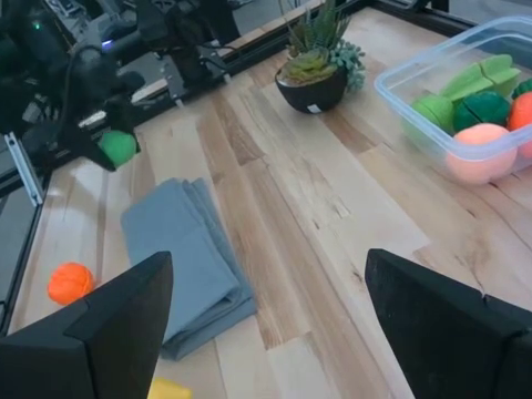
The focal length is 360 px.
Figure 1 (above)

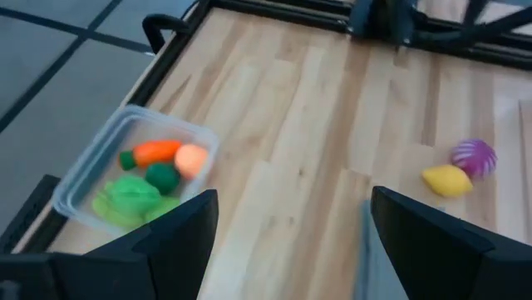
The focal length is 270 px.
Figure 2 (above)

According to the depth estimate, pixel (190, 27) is 548 mm from the camera.
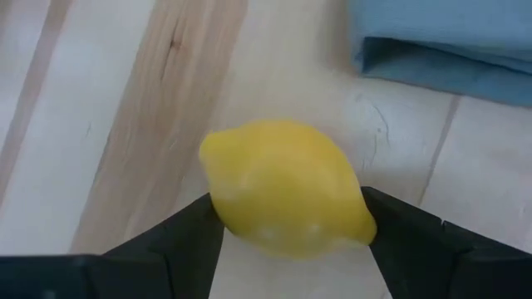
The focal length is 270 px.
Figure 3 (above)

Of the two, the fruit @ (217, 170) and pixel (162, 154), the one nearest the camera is the fruit @ (217, 170).
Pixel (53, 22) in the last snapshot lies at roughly 117 mm from the camera.
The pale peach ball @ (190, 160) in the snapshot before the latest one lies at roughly 375 mm from the camera.
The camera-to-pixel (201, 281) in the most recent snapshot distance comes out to 78 mm.
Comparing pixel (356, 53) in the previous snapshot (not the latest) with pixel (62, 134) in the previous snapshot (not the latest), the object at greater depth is pixel (62, 134) in the previous snapshot (not the latest).
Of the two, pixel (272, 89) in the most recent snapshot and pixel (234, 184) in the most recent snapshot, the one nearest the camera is pixel (234, 184) in the most recent snapshot.
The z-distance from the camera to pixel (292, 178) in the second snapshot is 412 mm.
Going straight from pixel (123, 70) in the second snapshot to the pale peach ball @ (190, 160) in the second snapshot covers 1624 mm.
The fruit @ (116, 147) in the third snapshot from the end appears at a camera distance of 469 mm.
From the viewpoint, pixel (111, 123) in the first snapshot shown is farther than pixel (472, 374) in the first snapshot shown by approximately 425 mm.
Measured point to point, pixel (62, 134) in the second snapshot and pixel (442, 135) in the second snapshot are 1771 mm apart.
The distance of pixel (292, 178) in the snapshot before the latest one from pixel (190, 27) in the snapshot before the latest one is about 380 mm.
